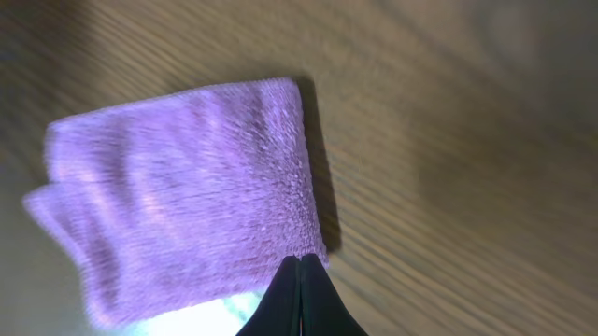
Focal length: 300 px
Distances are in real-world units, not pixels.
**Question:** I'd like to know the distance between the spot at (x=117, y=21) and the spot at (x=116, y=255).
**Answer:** ~16 cm.

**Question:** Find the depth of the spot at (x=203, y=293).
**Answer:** ~18 cm.

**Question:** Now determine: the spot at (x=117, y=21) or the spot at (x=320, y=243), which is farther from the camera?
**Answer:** The spot at (x=117, y=21).

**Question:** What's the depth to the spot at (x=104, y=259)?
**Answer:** ~19 cm.

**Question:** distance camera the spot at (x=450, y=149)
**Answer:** ~18 cm.

